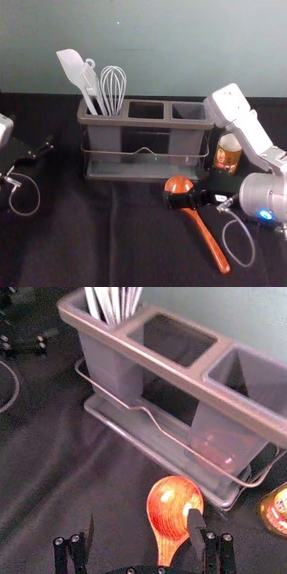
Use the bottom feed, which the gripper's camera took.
Question: What distance separates the spoon @ column 172, row 508 from the camera?
Answer: 26.7 cm.

Question: Quick one: depth of the point at column 253, row 510?
Answer: 28.4 cm.

Question: Depth of the point at column 190, row 506 from the viewer?
Answer: 26.5 cm.

Question: how far away is the point at column 244, row 479 from the camera in this shot
Answer: 28.6 cm.

Question: Which of these two is further from the camera: the point at column 58, row 378, the point at column 166, row 518?
Answer: The point at column 58, row 378.

Question: What distance is the point at column 53, row 534 from the camera at?
Answer: 26.8 cm.

Question: Camera distance of the point at column 217, row 510?
Answer: 27.9 cm.

Question: What's the distance between the spoon @ column 172, row 508 and the point at column 166, row 518?
Answer: 1.3 cm.

